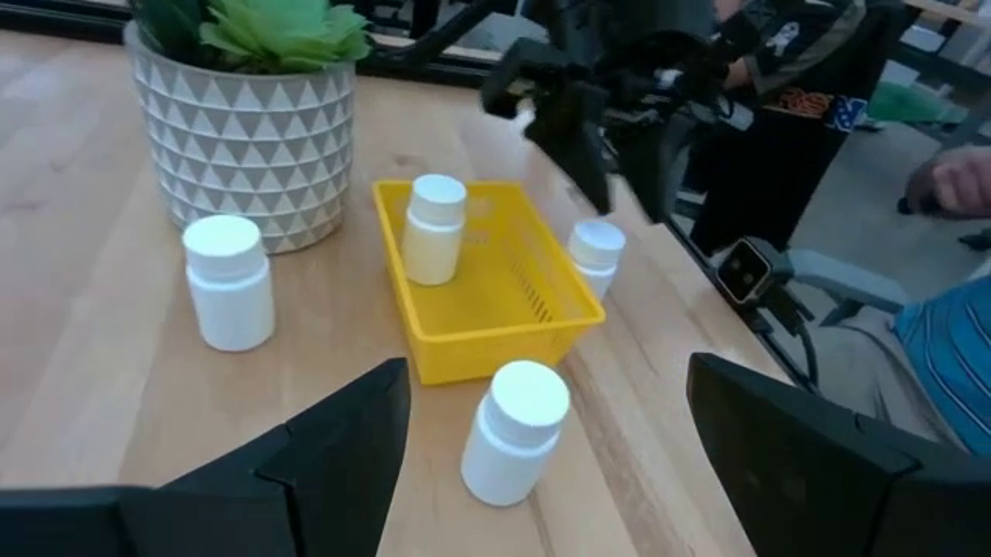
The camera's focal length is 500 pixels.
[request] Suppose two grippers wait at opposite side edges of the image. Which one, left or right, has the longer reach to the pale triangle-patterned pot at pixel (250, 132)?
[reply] right
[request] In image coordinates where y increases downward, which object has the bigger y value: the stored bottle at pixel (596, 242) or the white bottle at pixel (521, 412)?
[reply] the white bottle
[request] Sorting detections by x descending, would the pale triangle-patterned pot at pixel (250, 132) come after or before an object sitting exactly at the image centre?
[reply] after
